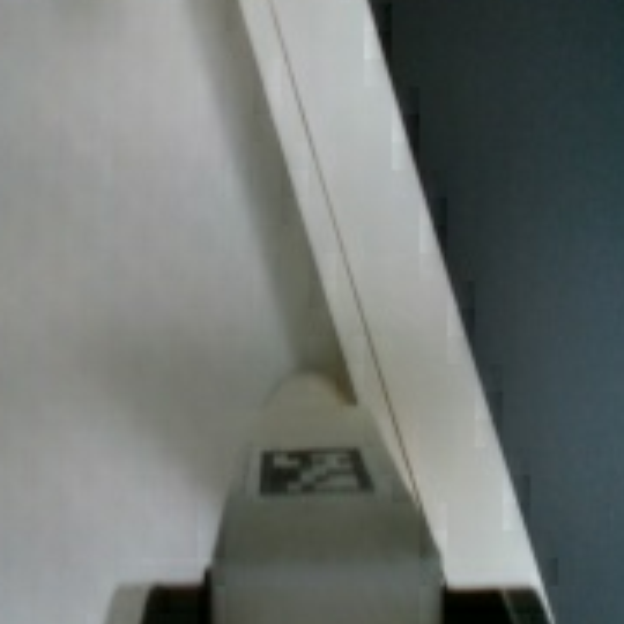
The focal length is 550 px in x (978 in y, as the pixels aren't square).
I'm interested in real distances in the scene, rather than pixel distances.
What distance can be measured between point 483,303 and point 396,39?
0.161 feet

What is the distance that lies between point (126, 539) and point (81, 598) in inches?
0.70

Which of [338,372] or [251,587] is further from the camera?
[338,372]

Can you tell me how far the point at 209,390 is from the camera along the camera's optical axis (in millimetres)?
160

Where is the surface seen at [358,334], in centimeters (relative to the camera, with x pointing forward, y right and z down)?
(13.5, 1.1, 0.3)

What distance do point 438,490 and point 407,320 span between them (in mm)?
25

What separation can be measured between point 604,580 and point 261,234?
0.376 feet

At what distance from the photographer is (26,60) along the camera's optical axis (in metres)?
0.158

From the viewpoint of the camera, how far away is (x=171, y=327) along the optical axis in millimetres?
160

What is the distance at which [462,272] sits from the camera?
6.30 inches

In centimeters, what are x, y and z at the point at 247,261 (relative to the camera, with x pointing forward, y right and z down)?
(15.8, -1.9, -0.8)

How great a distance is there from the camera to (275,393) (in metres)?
0.157

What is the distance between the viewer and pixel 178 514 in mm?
162

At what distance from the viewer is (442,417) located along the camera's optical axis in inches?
5.28

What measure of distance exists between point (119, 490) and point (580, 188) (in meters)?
0.143

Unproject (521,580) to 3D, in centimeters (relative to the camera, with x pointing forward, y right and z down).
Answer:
(13.5, 5.1, 3.7)

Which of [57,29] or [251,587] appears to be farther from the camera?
[57,29]

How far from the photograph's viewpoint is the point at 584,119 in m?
0.158

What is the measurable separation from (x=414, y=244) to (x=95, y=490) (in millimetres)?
103

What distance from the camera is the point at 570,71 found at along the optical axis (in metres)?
0.157

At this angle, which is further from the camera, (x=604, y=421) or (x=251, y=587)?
(x=604, y=421)
